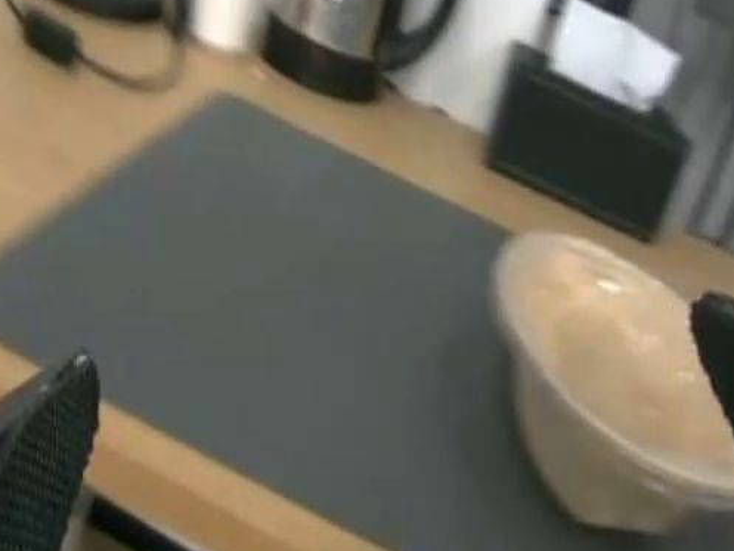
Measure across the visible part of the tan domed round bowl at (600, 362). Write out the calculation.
Physical size ≈ 16.8 cm
Opposite edges: (553, 232), (663, 531)
Size in pixels = √((663 - 553)² + (531 - 232)²) = 319 px
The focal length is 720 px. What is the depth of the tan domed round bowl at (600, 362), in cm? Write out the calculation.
Depth = focal length × physical size / size in pixels = 720 × 16.8 / 319 = 37.9 cm
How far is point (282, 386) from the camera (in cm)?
35.4
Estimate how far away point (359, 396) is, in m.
0.370
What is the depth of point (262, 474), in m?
0.303
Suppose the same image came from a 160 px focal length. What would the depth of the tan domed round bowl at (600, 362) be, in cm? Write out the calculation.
Depth = focal length × physical size / size in pixels = 160 × 16.8 / 319 = 8.4 cm
